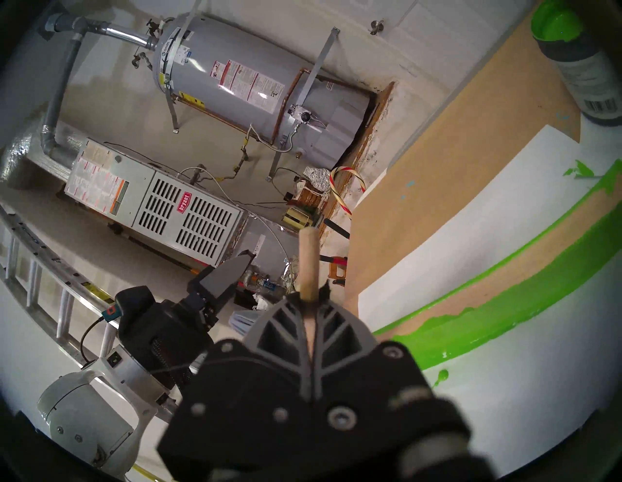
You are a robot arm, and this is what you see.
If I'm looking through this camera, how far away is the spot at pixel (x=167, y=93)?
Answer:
That's 1490 mm.
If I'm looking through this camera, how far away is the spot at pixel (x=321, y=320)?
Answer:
That's 100 mm.
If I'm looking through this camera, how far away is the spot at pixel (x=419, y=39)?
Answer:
That's 1057 mm.
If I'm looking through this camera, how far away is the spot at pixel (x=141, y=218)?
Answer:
That's 1196 mm.
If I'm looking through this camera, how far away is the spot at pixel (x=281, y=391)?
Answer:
That's 60 mm.
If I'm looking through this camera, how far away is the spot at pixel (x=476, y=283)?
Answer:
That's 132 mm.
